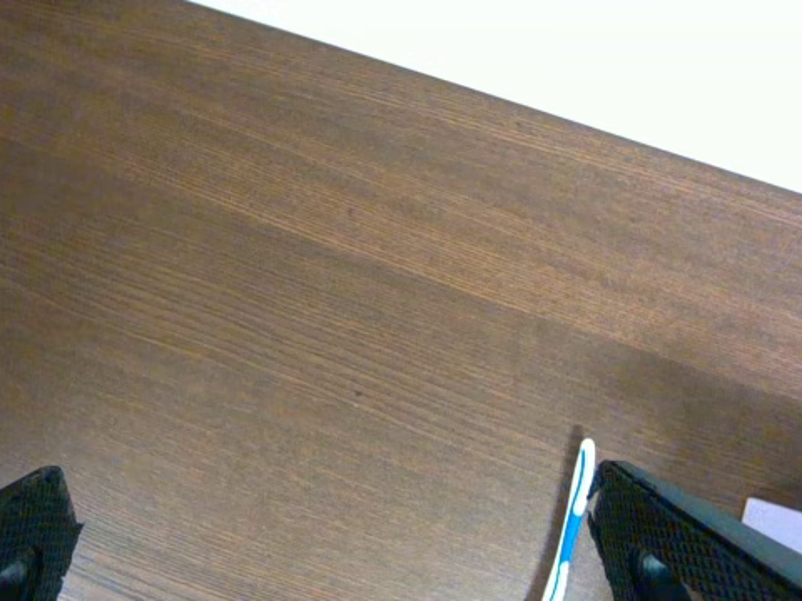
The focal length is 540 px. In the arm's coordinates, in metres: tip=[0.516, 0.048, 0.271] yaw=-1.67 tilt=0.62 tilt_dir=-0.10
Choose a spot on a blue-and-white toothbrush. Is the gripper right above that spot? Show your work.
Blue-and-white toothbrush: at (583, 466)
Going straight down, the gripper lands at: (335, 417)
Error right in the image ≈ 0.168 m
Error up in the image ≈ -0.031 m
Image right, in the arm's axes = (cos(yaw), sin(yaw)) = (cos(-1.67), sin(-1.67)) = (-0.099, -0.995)
Image up, in the arm's axes = (-sin(yaw), cos(yaw)) = (0.995, -0.099)
Move = error right · image right + error up · image up = 0.168 · (-0.099, -0.995) + (-0.031) · (0.995, -0.099) = (-0.047, -0.164) m
New position = tip + move = (0.516, 0.048) + (-0.047, -0.164) = (0.469, -0.116) m
Length of the move = √((-0.047)² + (-0.164)²) = 0.171 m
Lined up (within 0.02 m)? 0.171 ≥ 0.02, so no
